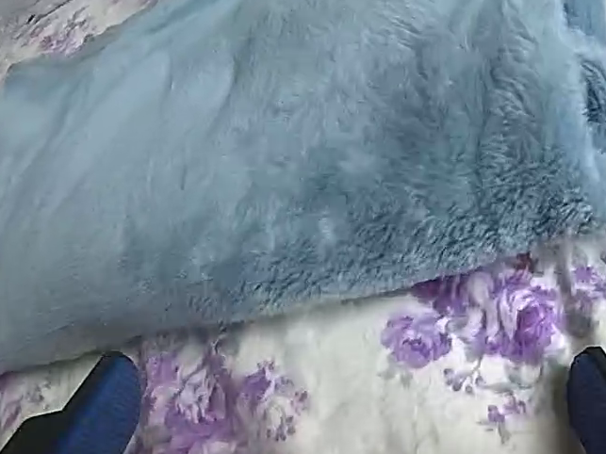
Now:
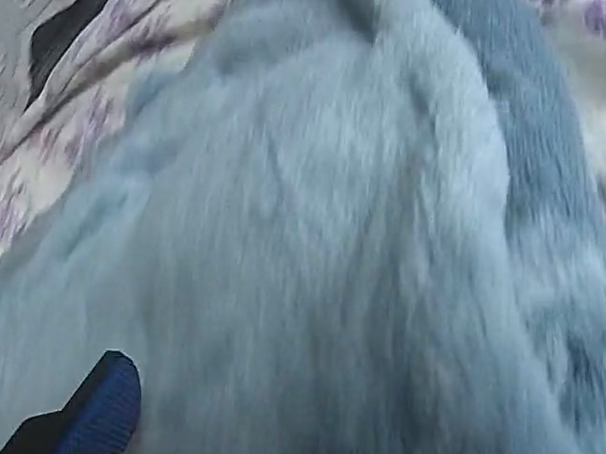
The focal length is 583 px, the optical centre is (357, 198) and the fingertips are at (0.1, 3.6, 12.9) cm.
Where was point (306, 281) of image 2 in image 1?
[415, 13]
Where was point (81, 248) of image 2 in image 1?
[169, 25]
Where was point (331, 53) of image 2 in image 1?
out of view
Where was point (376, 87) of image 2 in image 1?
out of view
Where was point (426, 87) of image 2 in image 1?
out of view
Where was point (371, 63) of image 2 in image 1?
out of view
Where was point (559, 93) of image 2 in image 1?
out of view
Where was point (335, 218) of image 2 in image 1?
out of view
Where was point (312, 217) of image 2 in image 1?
out of view
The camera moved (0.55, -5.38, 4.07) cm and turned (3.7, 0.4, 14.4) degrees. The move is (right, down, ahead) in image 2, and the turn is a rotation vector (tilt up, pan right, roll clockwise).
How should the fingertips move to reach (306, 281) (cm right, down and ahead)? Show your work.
Match in image 1: (415, 13)
Lens distortion: small
Corrected for the turn = (415, 13) rotated by (-3.7, -0.4, -14.4) degrees = (368, 45)
Parallax in y = 45 − 281 = -236 px
Pixels from centre = 45 − 198 = -153 px
Depth = (focal length × move down − pixels from centre × move ahead) ÷ parallax = (583 × (-5.38) − (-153) × 4.07) ÷ (-236) = (-3136.54 − (-622.71)) ÷ (-236) = -2513.83 ÷ (-236) = 10.7 cm
Right of the camera = (x − centre x) × depth ÷ focal length = (306 − 357) × 10.7 ÷ 583 = -0.9 cm
Down from the camera = (y − centre y) × depth ÷ focal length = (281 − 198) × 10.7 ÷ 583 = 1.5 cm
Offset = (right, down, depth) − fingertips = (-0.9, 1.5, 10.7) − (0.1, 3.6, 12.9) = (-1.0, -2.1, -2.2) cm
Between the fingers? no
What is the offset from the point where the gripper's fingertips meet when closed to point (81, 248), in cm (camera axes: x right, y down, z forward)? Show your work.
Match in image 1: (169, 25)
Lens distortion: too large to triangulate
Depth ≈ 19.8 cm
Right of the camera ≈ -10.2 cm
Down from the camera ≈ 1.9 cm
Offset = (right, down, depth) − fingertips = (-10.2, 1.9, 19.8) − (0.1, 3.6, 12.9) = (-10.3, -1.7, 6.9) cm
Between the fingers? no
